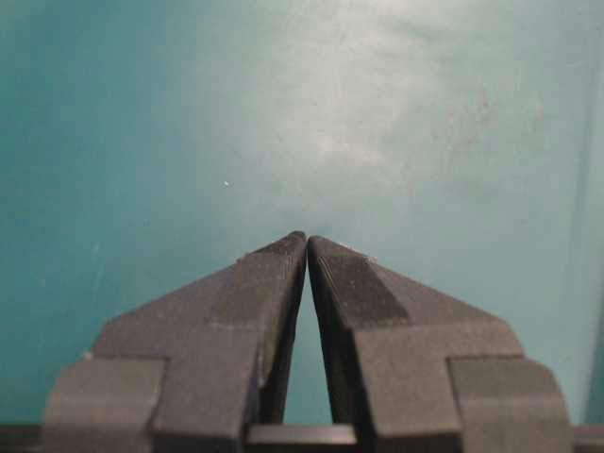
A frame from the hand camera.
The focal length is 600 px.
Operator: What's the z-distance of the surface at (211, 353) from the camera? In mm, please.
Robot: That's 89 millimetres.
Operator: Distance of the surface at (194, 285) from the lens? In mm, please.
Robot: Close to 113 millimetres.
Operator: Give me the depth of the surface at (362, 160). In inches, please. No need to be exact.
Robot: 9 inches.
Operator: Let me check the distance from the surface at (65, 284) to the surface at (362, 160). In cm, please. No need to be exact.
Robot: Best guess: 12 centimetres.
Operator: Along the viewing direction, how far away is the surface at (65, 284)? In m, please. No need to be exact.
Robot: Roughly 0.20 metres from the viewpoint.
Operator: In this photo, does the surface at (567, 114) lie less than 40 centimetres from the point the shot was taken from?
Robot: yes
